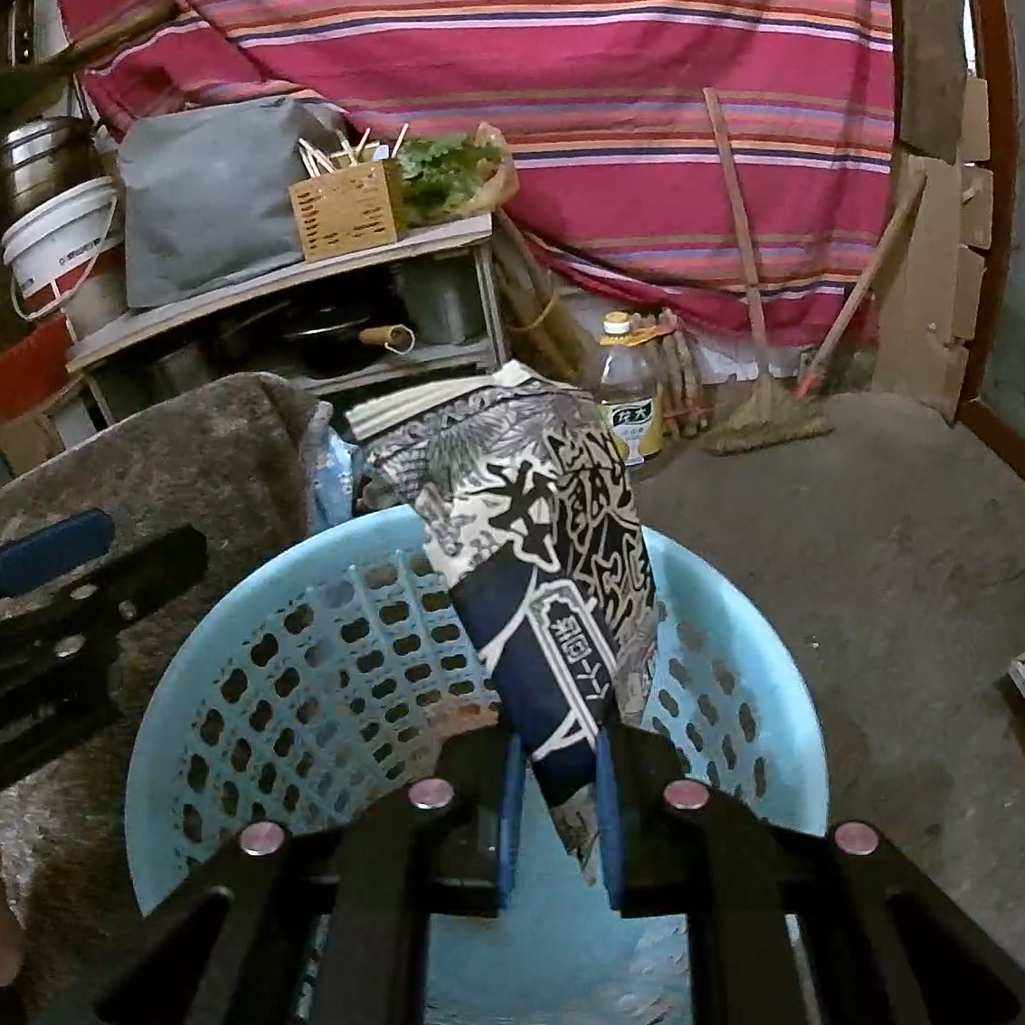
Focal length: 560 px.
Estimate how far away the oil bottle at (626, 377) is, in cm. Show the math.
True size ≈ 31.1 cm
Edge pixels: (622, 312), (632, 470)
Apparent size = √((632 − 622)² + (470 − 312)²) = 158 px
Distance from the camera = focal length × true size ÷ apparent size = 560 × 31.1 ÷ 158 = 110.2 cm
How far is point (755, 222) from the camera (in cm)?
104.7
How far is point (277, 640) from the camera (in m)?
0.235
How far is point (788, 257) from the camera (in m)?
1.097
